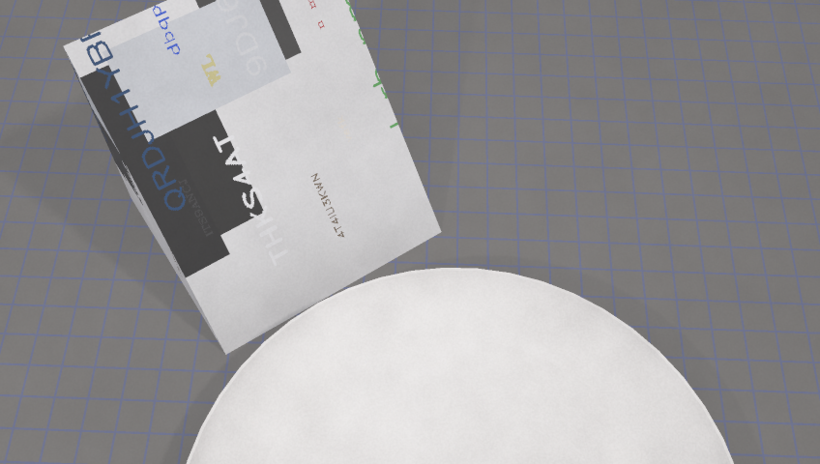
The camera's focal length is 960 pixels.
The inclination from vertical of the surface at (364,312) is 50°.
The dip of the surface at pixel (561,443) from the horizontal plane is 0°.
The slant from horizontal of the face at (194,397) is 0°.
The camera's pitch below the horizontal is 60°.
